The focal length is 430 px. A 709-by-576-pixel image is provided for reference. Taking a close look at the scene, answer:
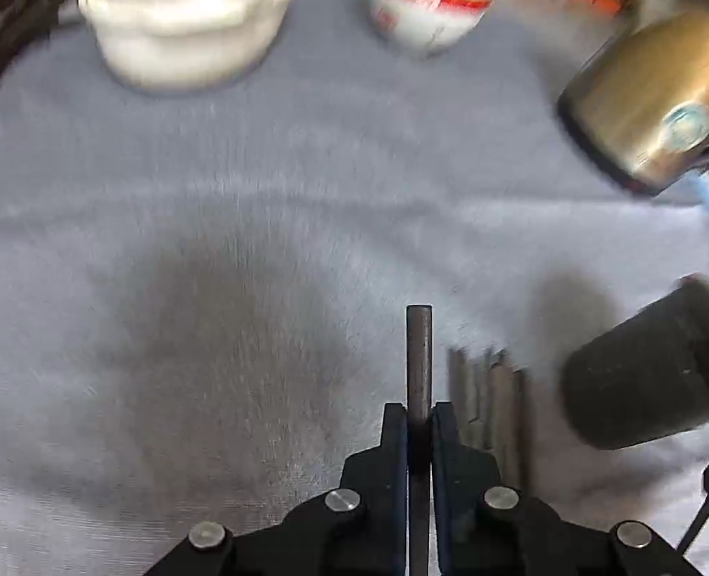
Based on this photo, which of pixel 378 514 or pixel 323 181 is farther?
pixel 323 181

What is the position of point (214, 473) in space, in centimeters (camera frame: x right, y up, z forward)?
(-7.0, -8.8, 18.7)

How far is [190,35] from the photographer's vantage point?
0.876 ft

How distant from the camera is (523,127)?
0.37 meters

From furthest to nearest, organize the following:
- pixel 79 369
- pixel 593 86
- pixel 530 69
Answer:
pixel 530 69, pixel 593 86, pixel 79 369

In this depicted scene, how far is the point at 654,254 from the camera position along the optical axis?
1.098 feet

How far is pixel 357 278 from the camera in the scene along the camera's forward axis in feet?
0.83

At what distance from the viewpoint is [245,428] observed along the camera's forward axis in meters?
0.20

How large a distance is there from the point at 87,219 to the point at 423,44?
13.71 inches

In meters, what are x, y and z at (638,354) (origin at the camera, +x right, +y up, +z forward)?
(0.146, -0.034, 0.187)

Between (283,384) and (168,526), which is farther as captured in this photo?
(283,384)

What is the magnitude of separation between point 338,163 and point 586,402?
0.746ft

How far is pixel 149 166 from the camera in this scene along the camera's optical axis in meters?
0.26

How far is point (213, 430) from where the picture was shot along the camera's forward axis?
0.20 meters

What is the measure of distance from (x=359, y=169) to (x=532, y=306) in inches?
5.97

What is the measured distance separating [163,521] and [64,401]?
80 mm

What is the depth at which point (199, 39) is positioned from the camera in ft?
0.90

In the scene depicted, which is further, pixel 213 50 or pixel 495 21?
pixel 495 21

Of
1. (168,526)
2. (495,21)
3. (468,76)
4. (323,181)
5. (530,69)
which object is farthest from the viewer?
(495,21)

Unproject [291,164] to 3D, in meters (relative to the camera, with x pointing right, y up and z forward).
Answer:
(-0.044, 0.083, 0.284)

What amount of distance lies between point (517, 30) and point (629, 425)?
540 millimetres

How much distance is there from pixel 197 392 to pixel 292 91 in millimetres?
242

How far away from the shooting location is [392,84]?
1.157 ft
